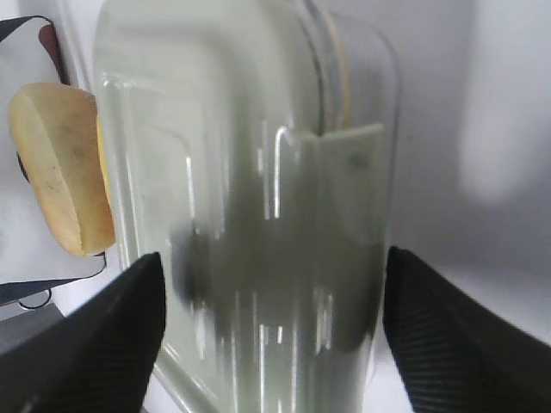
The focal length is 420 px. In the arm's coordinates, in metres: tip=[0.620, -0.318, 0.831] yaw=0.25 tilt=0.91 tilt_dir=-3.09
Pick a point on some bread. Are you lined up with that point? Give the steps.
Bread: pixel (52, 115)
Spot straight below the gripper: (273, 279)
Gap right in the picture ≈ -0.204 m
Gap up in the picture ≈ 0.033 m
Picture right, in the arm's axes = (cos(yaw), sin(yaw)) = (cos(0.25), sin(0.25)) = (0.969, 0.247)
Picture up, in the arm's axes = (-sin(yaw), cos(yaw)) = (-0.247, 0.969)
Move = gap right · picture right + gap up · picture up = -0.204 · (0.969, 0.247) + 0.033 · (-0.247, 0.969) = (-0.206, -0.018) m
New position = tip + move = (0.620, -0.318) + (-0.206, -0.018) = (0.414, -0.336) m
Length of the move = √((-0.206)² + (-0.018)²) = 0.207 m
Lined up (within 0.02 m)? 0.207 ≥ 0.02, so no
